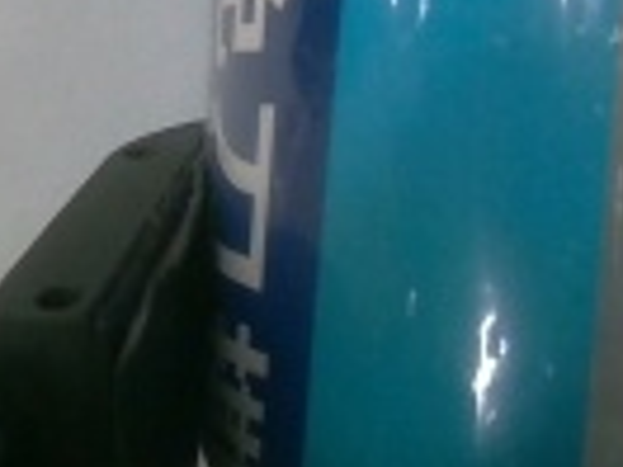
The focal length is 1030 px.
> Roughly how far is point (129, 242) from point (427, 450) in the actual scene (mm)? Tell me briefly.
I'd say 27 millimeters.
> Roughly how far is point (549, 441) from point (224, 191) in the actual scene (mm)? Tell me briefly.
I'd say 33 millimeters.
> Roughly how far is point (101, 186) from point (568, 11) in the actual scene (mm)? Tell me briefly.
I'd say 41 millimeters.
> Please tell me the depth of point (549, 441) as seen from the camera. Measure in mm. Tell me briefly.
The depth is 70 millimeters.
> What distance is point (129, 242) from the camera at (mm)? Tell me briefly.
It's 79 millimeters away.
> Quick one: depth of point (502, 120) (mm)? Tell me briefly.
Point (502, 120) sits about 70 millimeters away.
> Estimate the camera's range to point (427, 450). Measure in mm. Tell me briefly.
Depth: 72 millimeters.
> Distance of point (224, 191) from the lens (mm)? Tell me briefly.
85 millimeters or so.
